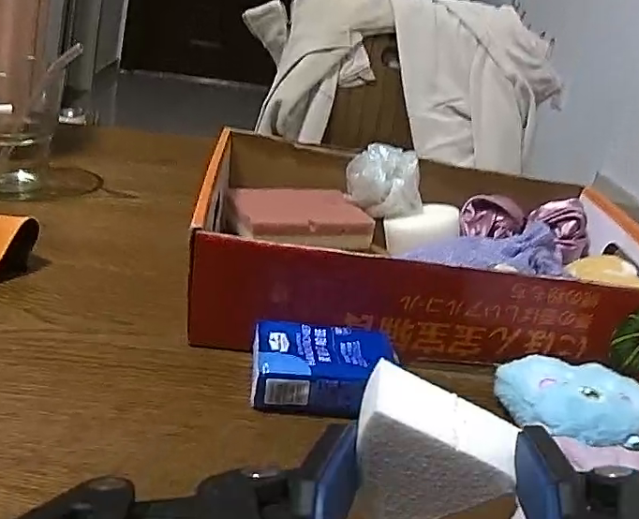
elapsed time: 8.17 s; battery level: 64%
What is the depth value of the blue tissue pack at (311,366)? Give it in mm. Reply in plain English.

Close to 349 millimetres.

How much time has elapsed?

The elapsed time is 8.17 s.

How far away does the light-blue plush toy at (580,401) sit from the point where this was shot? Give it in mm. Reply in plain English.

329 millimetres from the camera.

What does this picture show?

A gripper holds a white block over a wooden table, in front of an open box of assorted items and a chair draped with clothing.

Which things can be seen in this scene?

Gripper, block, open box, small packet, plush toy, glass, table, chair, clothing

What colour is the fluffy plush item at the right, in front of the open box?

Light blue

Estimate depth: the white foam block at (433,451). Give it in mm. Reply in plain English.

I'd say 144 millimetres.

